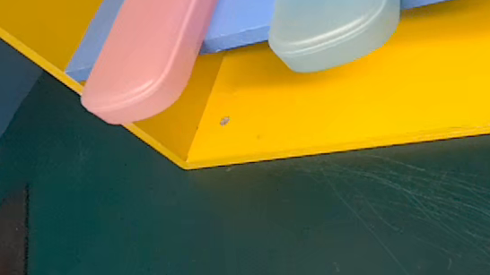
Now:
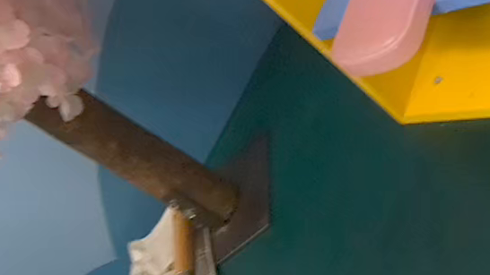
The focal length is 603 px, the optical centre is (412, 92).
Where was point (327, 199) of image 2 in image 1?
[97, 260]
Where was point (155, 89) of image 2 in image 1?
out of view
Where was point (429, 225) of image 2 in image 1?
out of view
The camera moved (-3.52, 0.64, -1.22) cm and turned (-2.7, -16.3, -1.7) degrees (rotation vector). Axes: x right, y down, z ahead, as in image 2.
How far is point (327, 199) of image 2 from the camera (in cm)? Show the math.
Match in image 1: (97, 260)
Lens distortion: small, but non-square pixels can throw off triangulation
Estimated depth: about 62.2 cm
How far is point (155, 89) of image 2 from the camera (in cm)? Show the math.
Match in image 1: out of view, so can't triangulate
Estimated depth: about 81.4 cm
